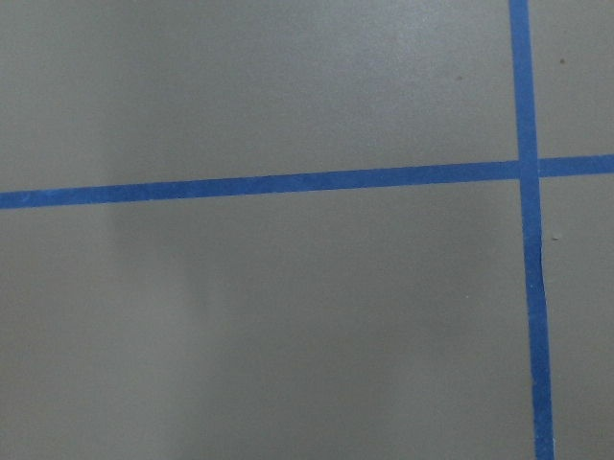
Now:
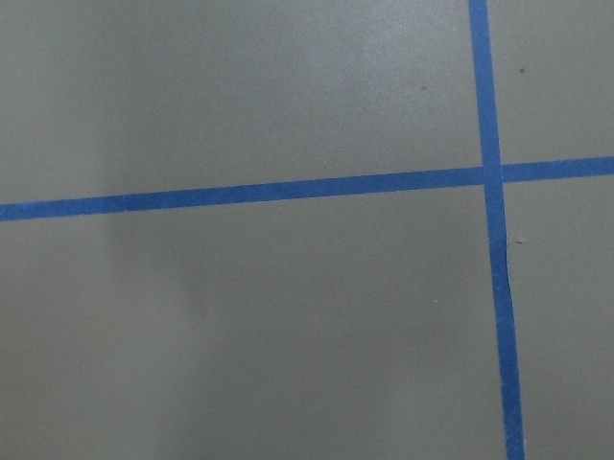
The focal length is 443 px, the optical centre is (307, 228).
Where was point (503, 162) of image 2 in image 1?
[540, 156]
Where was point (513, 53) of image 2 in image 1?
[554, 42]
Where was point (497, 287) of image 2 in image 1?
[530, 285]
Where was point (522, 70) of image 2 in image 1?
[562, 60]
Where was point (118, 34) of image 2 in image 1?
[145, 18]
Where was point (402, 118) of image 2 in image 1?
[436, 108]
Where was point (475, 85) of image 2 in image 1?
[513, 76]
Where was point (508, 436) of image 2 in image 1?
[538, 436]
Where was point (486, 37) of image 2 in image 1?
[526, 26]
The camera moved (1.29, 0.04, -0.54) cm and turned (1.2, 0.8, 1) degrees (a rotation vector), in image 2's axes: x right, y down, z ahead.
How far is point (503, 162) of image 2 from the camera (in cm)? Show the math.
In image 1: (540, 156)
Lens distortion: small
Without the rotation = (540, 156) rotated by (-1.2, -0.8, -1) degrees = (530, 162)
Parallax in x = 530 − 503 = 27 px
Pixels from centre = 530 − 307 = 223 px
Depth = (focal length × move right − pixels from centre × move ahead) / parallax = (443 × 1.29 − 223 × (-0.54)) / 27 = (571.47 − (-120.42)) / 27 = 691.89 / 27 = 25.6 cm
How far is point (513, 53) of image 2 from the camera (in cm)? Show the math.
In image 1: (554, 42)
Lens distortion: small
Without the rotation = (554, 42) rotated by (-1.2, -0.8, -1) degrees = (541, 50)
Parallax in x = 541 − 513 = 28 px
Pixels from centre = 541 − 307 = 234 px
Depth = (focal length × move right − pixels from centre × move ahead) / parallax = (443 × 1.29 − 234 × (-0.54)) / 28 = (571.47 − (-126.36)) / 28 = 697.83 / 28 = 24.9 cm
